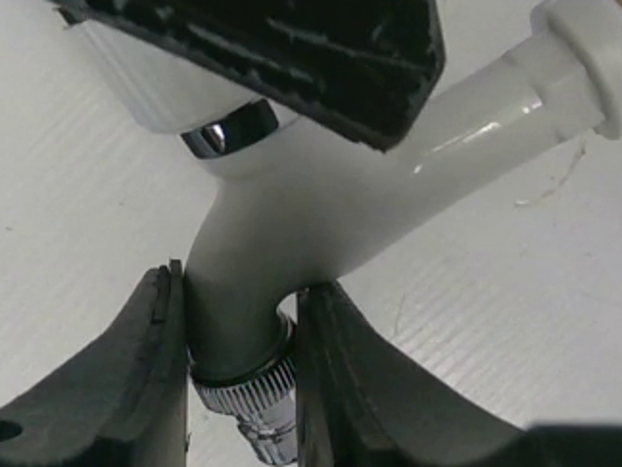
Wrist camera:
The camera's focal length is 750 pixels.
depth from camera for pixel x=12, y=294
27.8 centimeters

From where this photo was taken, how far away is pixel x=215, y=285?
13.0 centimeters

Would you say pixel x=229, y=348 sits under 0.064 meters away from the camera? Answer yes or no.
no

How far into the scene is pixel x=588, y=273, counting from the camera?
27.7 centimeters

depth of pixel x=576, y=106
12.3 centimeters

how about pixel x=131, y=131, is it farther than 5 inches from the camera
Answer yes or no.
yes

